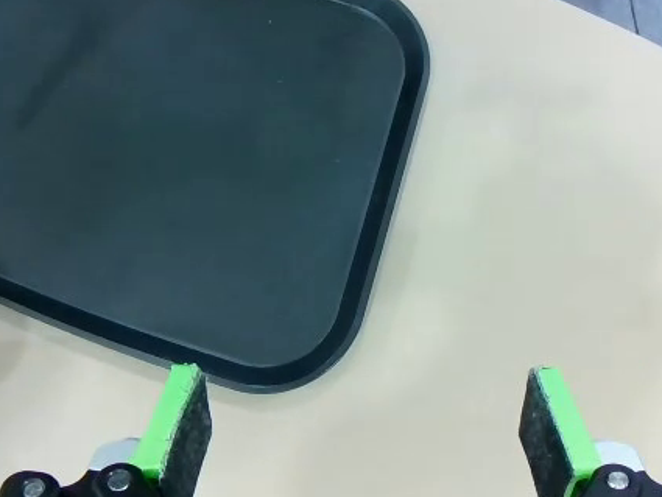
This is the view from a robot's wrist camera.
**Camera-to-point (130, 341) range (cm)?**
31.5 cm

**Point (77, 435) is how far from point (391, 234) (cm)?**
23.8 cm

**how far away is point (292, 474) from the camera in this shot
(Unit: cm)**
32.6 cm

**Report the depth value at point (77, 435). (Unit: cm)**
31.9 cm

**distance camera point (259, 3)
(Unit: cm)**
35.1 cm

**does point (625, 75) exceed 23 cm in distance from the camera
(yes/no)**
Yes

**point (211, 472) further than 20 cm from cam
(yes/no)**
Yes

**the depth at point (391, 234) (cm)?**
34.6 cm

